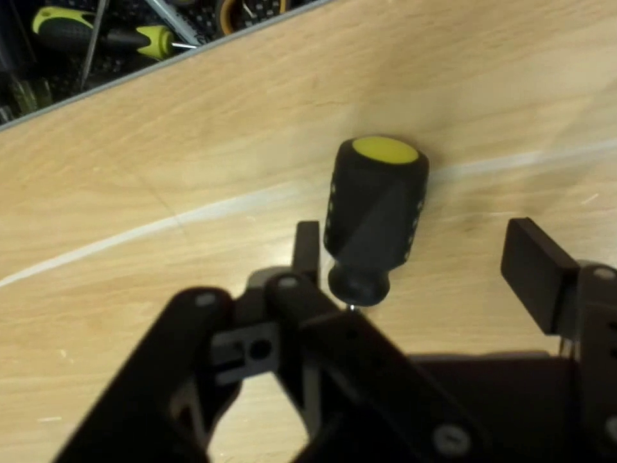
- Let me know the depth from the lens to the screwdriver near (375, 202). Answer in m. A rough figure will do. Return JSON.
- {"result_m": 0.15}
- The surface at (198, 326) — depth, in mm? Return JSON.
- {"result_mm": 103}
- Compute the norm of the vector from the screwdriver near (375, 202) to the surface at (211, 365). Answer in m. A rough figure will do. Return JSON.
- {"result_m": 0.07}
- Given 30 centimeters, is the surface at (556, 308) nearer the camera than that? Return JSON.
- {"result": true}
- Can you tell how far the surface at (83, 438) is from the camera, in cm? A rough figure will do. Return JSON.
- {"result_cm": 8}
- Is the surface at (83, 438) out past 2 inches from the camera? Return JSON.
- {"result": true}
